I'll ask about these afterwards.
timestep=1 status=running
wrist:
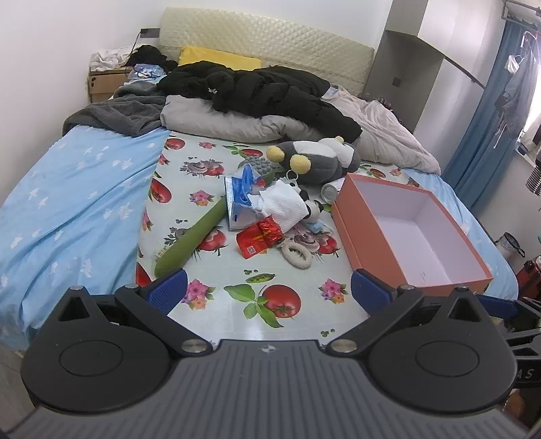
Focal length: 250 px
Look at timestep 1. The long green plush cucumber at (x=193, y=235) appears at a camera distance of 46.7 centimetres.
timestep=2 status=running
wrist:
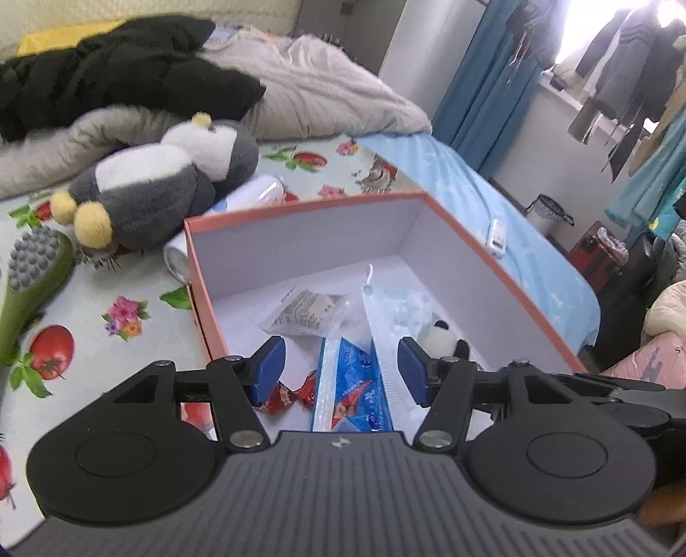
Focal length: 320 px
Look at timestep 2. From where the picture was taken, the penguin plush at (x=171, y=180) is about 33.2 centimetres away.
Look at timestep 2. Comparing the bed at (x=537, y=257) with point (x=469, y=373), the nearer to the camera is point (x=469, y=373).
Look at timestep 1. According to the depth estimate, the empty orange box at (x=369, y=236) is 47.7 centimetres from the camera.
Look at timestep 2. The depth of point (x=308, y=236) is 36.3 centimetres.
